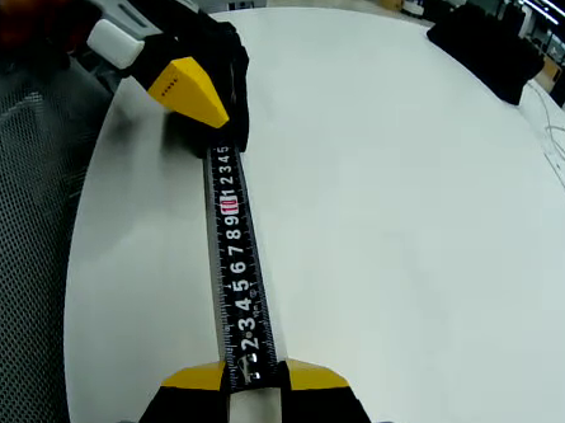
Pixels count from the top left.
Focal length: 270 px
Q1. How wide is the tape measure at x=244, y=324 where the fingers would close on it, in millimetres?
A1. 24

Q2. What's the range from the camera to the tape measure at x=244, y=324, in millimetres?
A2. 122

